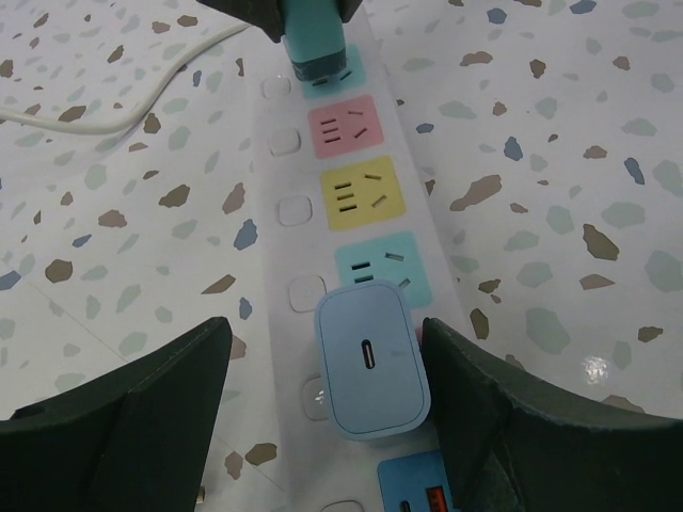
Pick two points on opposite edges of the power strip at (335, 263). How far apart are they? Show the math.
Actual span ~ 7.5 cm
Opposite edges: (264, 271), (442, 252)
Span in pixels = sqrt((442 - 264)**2 + (271 - 252)**2) = 179 px
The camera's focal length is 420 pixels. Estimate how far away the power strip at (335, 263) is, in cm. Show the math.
Distance = focal length * actual span / span in pixels = 420 * 7.5 / 179 = 17.6 cm
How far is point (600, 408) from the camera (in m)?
0.07
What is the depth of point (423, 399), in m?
0.11
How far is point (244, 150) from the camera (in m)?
0.25
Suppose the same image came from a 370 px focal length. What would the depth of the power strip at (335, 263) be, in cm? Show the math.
Distance = focal length * actual span / span in pixels = 370 * 7.5 / 179 = 15.5 cm
